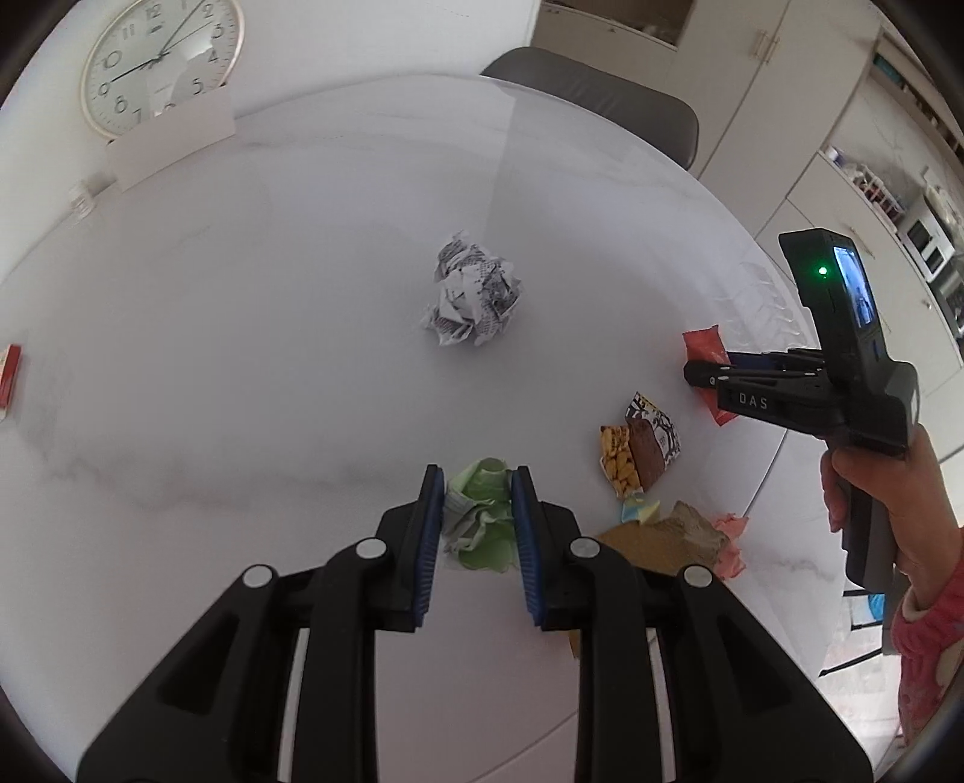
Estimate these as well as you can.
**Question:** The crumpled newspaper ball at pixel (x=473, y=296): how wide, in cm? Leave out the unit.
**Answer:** 4.8

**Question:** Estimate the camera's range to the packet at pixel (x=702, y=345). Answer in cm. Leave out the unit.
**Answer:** 23.3

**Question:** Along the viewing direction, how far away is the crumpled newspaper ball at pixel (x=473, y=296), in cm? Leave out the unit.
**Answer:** 19.2

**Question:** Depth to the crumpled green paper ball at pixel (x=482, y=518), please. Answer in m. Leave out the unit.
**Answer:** 0.106

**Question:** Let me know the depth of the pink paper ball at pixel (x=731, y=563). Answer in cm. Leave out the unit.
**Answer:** 16.2

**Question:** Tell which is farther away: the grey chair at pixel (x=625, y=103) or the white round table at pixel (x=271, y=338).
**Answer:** grey chair

